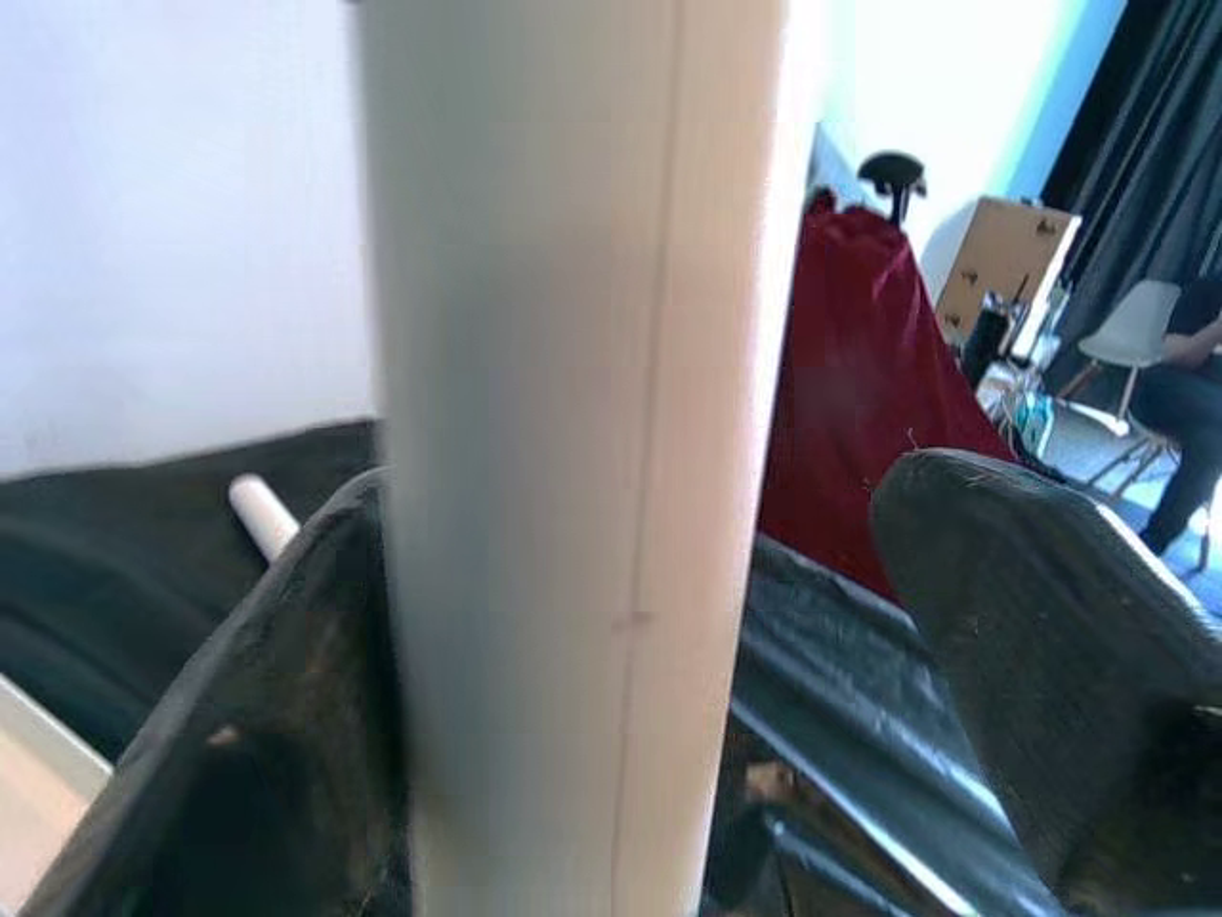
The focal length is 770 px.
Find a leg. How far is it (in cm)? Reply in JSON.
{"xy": [575, 480], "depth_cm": 5.6}
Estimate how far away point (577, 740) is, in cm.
6.4
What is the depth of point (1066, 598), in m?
0.065
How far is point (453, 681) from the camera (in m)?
0.064
